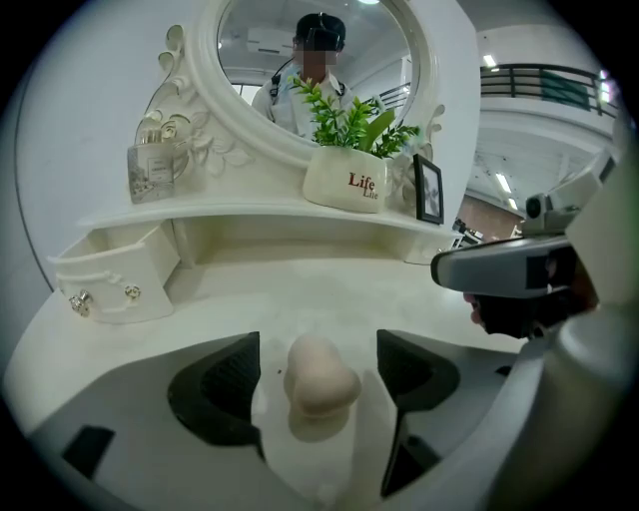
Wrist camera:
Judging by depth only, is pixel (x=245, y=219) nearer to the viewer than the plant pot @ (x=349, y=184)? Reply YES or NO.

NO

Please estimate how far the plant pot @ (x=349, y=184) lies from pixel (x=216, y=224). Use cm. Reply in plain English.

My estimate is 23.8 cm.

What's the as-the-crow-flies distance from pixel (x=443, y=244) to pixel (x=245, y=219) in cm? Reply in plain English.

About 43.5 cm, straight-line.

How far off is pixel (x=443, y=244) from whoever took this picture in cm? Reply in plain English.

29.8 cm from the camera.

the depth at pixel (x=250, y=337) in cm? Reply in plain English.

About 7.6 cm.

